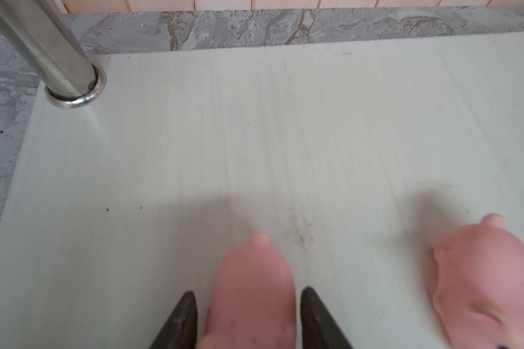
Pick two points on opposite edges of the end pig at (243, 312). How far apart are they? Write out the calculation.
Actual size ≈ 2.9 cm
Edge pixels: (205, 319), (295, 303)
Size in pixels = √((295 - 205)² + (319 - 303)²) = 91 px
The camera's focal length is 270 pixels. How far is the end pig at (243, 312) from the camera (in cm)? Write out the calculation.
Depth = focal length × actual size / size in pixels = 270 × 2.9 / 91 = 8.6 cm
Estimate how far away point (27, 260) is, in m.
0.109
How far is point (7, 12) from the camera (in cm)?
10.0
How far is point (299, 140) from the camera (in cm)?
13.7
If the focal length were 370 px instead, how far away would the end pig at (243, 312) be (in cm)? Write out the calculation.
Depth = focal length × actual size / size in pixels = 370 × 2.9 / 91 = 11.8 cm
